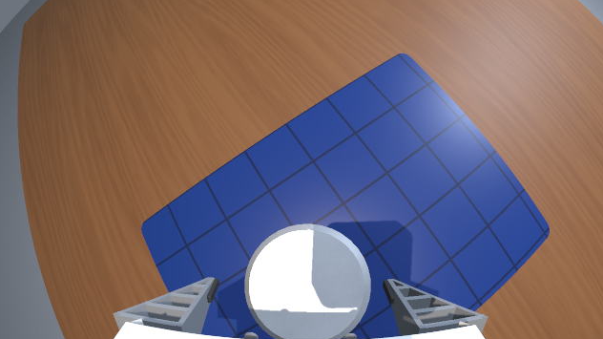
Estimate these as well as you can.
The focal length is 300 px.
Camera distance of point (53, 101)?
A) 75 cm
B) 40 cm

B

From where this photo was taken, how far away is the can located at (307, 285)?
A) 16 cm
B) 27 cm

A

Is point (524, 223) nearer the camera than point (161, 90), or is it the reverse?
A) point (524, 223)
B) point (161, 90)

A

